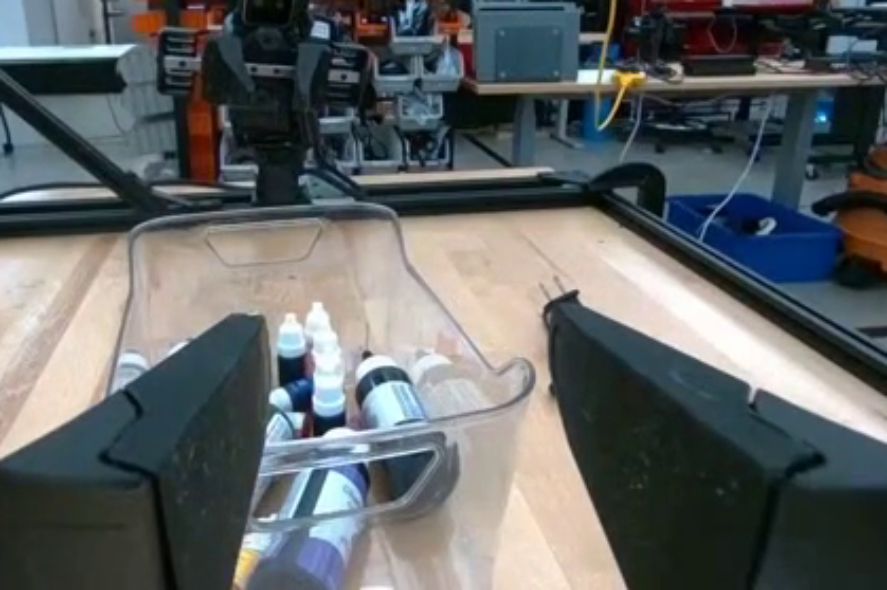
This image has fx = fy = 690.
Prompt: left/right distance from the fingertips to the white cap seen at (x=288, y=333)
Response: Left by 4.5 cm

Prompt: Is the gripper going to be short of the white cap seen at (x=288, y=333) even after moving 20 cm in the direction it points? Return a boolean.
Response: True

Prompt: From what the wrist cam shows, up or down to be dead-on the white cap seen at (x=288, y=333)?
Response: Down

